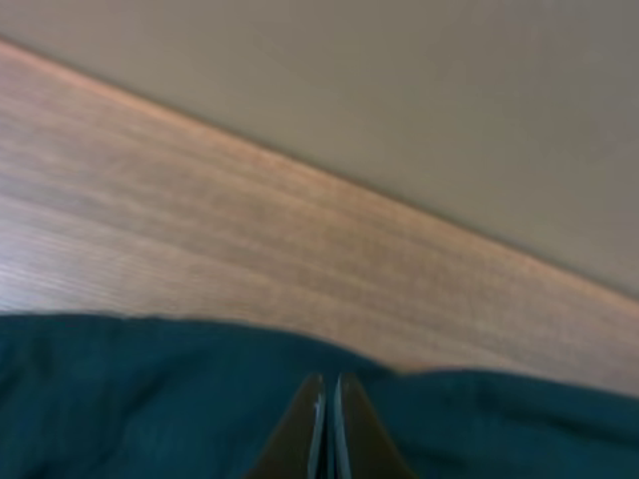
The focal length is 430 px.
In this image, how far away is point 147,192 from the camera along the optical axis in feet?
0.854

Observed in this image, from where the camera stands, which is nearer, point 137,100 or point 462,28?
point 462,28

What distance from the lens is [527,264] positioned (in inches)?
13.42

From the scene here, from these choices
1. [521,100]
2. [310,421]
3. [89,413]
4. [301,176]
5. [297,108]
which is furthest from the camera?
[301,176]

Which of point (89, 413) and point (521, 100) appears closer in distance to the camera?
point (89, 413)

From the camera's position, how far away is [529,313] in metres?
0.314

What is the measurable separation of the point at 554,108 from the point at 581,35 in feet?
0.142

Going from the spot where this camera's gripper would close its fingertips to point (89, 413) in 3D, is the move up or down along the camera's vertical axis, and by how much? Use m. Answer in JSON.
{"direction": "down", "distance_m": 0.042}

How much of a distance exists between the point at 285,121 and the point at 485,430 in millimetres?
226

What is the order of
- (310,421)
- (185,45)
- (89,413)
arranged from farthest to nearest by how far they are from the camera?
(185,45) → (89,413) → (310,421)

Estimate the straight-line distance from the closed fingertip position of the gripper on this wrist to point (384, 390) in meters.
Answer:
0.159

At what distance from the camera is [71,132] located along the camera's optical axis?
0.264m

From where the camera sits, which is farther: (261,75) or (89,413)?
(261,75)

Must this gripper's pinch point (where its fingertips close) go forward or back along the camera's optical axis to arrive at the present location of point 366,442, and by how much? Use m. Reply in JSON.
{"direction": "back", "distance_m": 0.032}

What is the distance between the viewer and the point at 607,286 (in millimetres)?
361

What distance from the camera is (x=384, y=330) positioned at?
267 millimetres

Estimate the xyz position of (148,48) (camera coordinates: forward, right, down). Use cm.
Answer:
(26.1, -10.2, -11.4)

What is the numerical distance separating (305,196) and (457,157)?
104mm

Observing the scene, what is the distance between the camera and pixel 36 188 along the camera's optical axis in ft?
0.786

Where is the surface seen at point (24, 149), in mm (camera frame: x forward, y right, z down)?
(248, -167, -51)

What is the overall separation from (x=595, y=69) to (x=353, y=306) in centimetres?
18.1

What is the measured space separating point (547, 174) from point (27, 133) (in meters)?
0.319

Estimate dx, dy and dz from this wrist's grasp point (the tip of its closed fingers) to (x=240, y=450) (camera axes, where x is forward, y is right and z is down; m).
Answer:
(0.108, -0.039, 0.065)

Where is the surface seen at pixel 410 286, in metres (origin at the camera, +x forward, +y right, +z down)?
(0.290, 0.062, 0.032)

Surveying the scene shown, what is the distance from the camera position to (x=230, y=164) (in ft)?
0.957

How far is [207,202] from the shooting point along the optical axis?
0.271 m

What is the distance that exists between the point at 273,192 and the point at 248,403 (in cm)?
13.8
